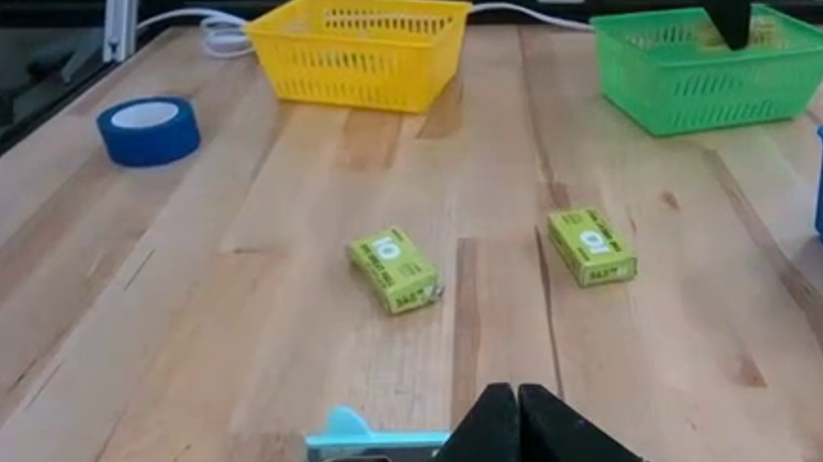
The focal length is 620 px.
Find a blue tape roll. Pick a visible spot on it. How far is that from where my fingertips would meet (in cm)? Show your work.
Where the fingertips would meet: at (528, 420), depth: about 10.9 cm
Blue tape roll: at (150, 125), depth: about 40.2 cm
Ahead = object depth - fingertip depth = 40.2 - 10.9 = 29.3 cm
Right of the fingertips: about -21.8 cm
Down from the fingertips: about -14.2 cm
Total distance = sqrt(ahead^2 + right^2 + down^2) = sqrt(29.3^2 + (-21.8)^2 + (-14.2)^2) = 39.2 cm
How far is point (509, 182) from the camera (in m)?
0.39
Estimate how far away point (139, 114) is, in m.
0.41
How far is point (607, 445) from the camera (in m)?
0.08
